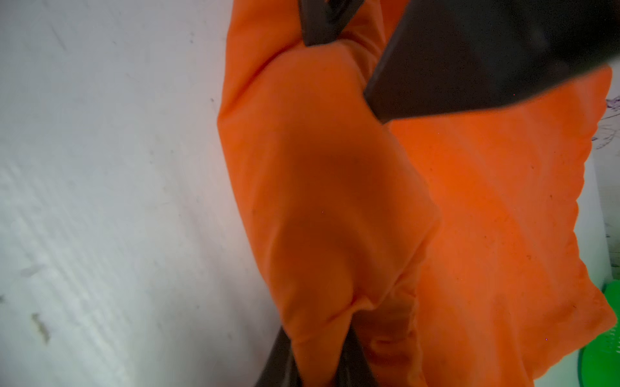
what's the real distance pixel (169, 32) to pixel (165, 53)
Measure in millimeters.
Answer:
8 mm
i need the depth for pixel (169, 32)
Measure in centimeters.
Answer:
8.4 cm
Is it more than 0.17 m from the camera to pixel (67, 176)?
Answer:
No
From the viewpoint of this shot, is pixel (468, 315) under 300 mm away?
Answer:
Yes
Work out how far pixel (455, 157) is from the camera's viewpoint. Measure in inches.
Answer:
5.5 in
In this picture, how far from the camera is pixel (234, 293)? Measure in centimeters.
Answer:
9.7 cm
